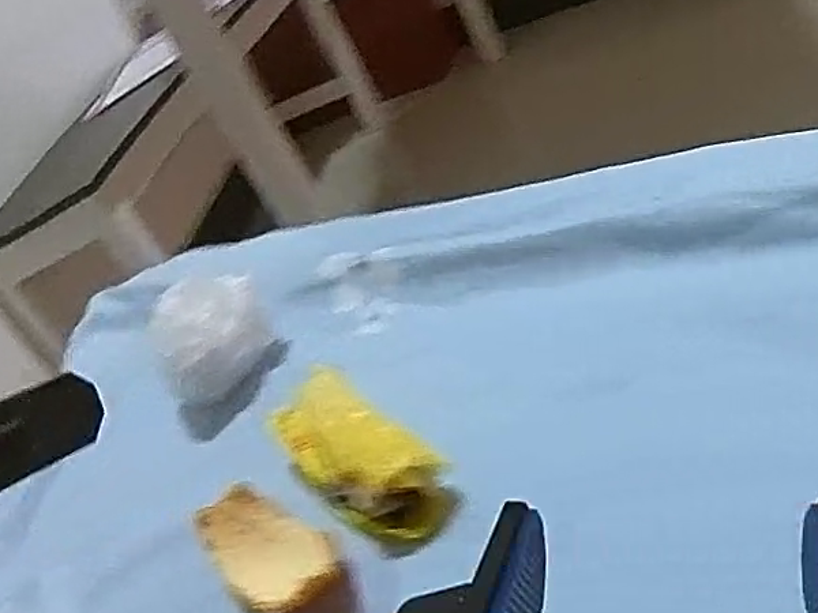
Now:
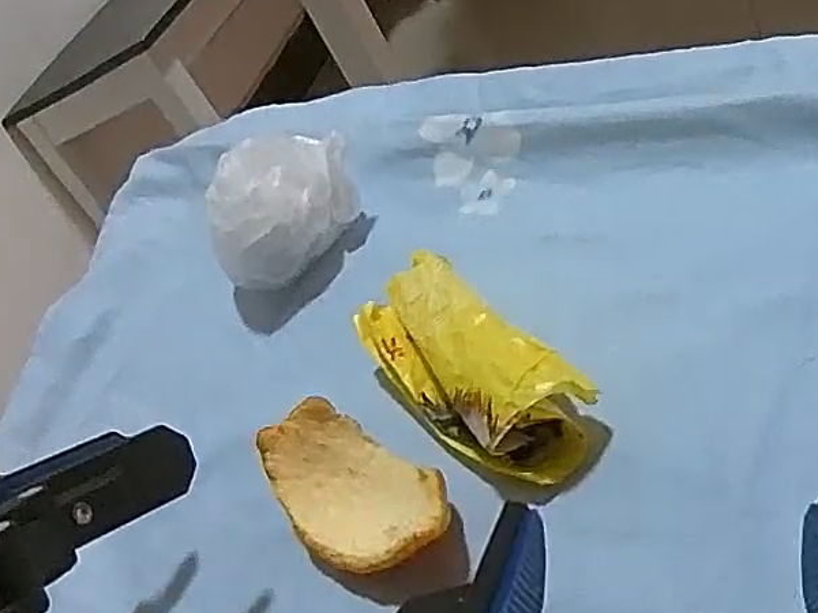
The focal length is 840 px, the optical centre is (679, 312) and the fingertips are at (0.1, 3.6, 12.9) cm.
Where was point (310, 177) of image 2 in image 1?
[233, 310]
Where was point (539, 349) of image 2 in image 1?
[401, 434]
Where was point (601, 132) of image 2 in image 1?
[459, 261]
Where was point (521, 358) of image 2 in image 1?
[386, 440]
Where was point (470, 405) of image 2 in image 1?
[352, 481]
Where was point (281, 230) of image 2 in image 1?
[213, 354]
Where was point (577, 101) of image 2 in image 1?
[442, 235]
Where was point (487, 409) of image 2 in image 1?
[362, 479]
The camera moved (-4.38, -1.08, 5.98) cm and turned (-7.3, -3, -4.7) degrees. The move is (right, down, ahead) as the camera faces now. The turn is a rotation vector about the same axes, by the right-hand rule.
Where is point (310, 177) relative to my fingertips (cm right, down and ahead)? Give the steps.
Match in image 1: (233, 310)
Lens distortion: too large to triangulate
Estimated depth ≈ 28.9 cm
Right of the camera ≈ -13.8 cm
Down from the camera ≈ -5.0 cm
From the fingertips = (right, down, depth) - fingertips = (-13.8, -5.0, 28.9) - (0.1, 3.6, 12.9) = (-13.9, -8.6, 16.0) cm
If I closed now, would that point be between the fingertips? no
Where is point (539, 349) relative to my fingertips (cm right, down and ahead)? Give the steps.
Match in image 1: (401, 434)
Lens distortion: too large to triangulate
Estimated depth ≈ 21.5 cm
Right of the camera = (x - centre x) · depth / focal length = (539 - 679) · 21.5 / 840 = -3.6 cm
Down from the camera = (y - centre y) · depth / focal length = (349 - 312) · 21.5 / 840 = 0.9 cm
From the fingertips = (right, down, depth) - fingertips = (-3.6, 0.9, 21.5) - (0.1, 3.6, 12.9) = (-3.7, -2.7, 8.6) cm
If I closed now, would that point be between the fingertips? no
